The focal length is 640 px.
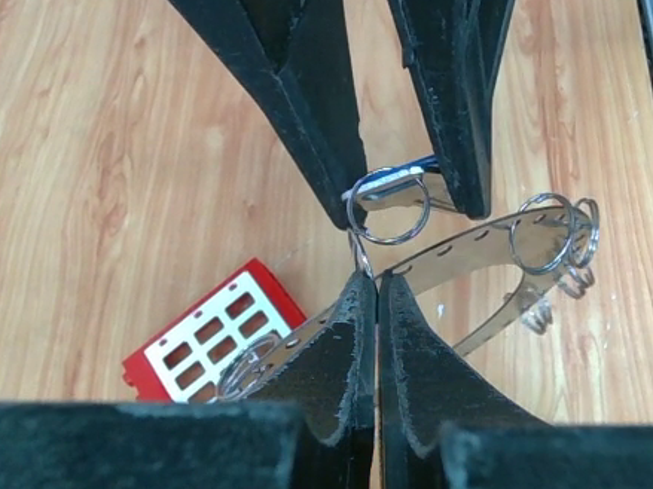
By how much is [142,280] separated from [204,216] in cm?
5.7

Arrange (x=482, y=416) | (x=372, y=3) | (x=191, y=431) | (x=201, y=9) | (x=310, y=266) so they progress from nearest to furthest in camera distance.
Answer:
(x=191, y=431) < (x=482, y=416) < (x=201, y=9) < (x=310, y=266) < (x=372, y=3)

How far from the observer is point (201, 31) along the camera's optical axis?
0.12 meters

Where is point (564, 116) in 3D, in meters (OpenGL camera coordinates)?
(0.153, 0.082, -0.397)

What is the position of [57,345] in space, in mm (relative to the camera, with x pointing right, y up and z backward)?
(-170, -64, -429)

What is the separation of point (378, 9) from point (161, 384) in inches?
11.68

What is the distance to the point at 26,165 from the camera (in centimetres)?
49.0

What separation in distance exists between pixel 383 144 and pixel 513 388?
0.17 meters

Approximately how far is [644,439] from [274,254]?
1.258ft

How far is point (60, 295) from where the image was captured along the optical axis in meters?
0.44

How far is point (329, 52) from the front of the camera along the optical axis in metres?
0.15

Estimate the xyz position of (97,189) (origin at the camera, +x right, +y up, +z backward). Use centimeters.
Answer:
(-16.0, 3.9, -46.6)

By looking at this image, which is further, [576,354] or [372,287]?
[576,354]

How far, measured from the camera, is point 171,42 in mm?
499

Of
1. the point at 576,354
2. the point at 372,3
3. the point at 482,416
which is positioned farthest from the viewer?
the point at 372,3

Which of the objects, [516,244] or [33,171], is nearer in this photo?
[516,244]

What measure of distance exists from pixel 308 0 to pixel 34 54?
0.46 meters

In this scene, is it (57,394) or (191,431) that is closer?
(191,431)

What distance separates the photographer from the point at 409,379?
0.09m

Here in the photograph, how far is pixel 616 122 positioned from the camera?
1.268 feet

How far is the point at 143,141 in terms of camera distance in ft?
1.55

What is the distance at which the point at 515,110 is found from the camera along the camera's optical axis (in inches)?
16.01

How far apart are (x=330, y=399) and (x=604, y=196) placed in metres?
0.34
